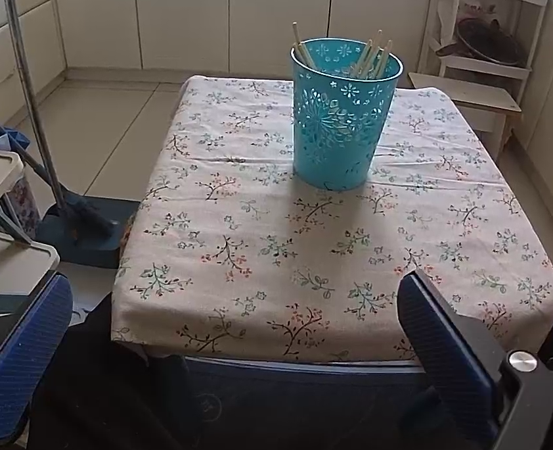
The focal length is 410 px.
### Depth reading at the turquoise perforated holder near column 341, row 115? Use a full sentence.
In this image, the depth of the turquoise perforated holder near column 341, row 115 is roughly 433 millimetres.

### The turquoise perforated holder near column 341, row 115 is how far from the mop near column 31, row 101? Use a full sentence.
The vector from the mop near column 31, row 101 to the turquoise perforated holder near column 341, row 115 has a length of 544 millimetres.

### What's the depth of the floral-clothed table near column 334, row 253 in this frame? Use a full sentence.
Seen from the camera, the floral-clothed table near column 334, row 253 lies at a depth of 442 millimetres.

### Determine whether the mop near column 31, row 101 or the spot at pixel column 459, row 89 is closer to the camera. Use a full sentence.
Between the mop near column 31, row 101 and the spot at pixel column 459, row 89, the lens is nearest to the mop near column 31, row 101.

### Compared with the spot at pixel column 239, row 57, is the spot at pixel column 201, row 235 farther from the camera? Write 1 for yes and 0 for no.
0

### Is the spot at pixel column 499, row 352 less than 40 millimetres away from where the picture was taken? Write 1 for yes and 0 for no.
0

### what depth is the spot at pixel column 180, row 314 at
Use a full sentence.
The camera is separated from the spot at pixel column 180, row 314 by 364 millimetres.

